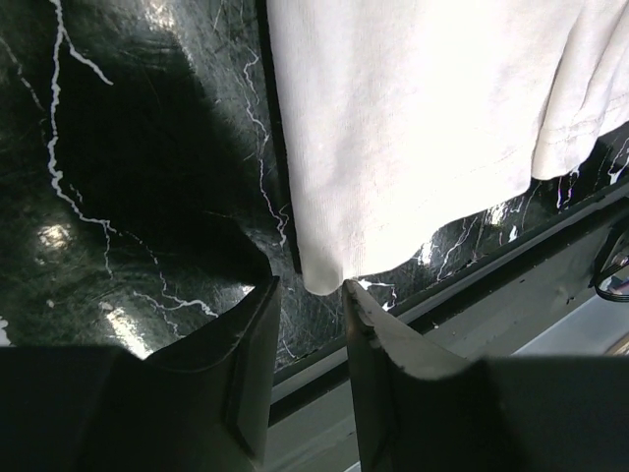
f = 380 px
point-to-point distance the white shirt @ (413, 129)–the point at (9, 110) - 4.6 inches
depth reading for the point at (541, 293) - 12.3 inches
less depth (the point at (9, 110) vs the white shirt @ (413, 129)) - the point at (9, 110)
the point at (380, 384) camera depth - 2.9 inches
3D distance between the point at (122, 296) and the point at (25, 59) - 2.8 inches
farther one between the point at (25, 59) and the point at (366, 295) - the point at (366, 295)
